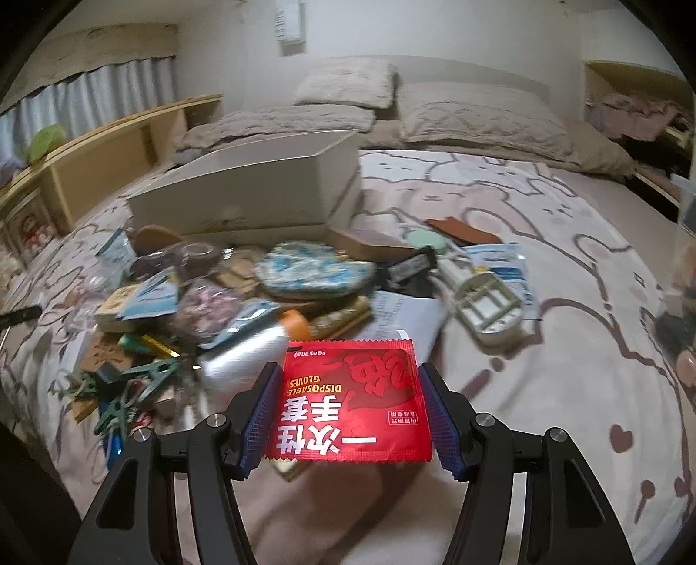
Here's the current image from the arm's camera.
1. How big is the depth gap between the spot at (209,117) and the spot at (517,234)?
By about 77.5 cm.
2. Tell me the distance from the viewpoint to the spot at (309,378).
About 11.4 cm from the camera.
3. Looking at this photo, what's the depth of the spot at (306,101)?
84.3 cm.
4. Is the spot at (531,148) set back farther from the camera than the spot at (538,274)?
yes
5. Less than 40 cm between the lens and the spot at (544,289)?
yes
